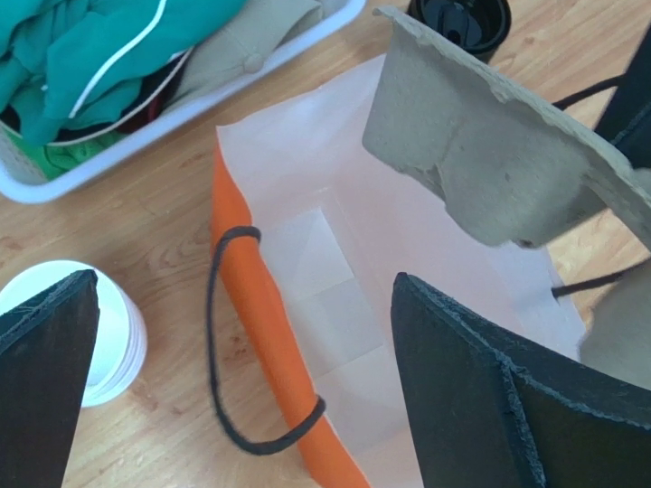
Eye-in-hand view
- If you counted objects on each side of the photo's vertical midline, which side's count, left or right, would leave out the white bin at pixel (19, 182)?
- right
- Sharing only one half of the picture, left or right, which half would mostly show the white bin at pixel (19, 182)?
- left
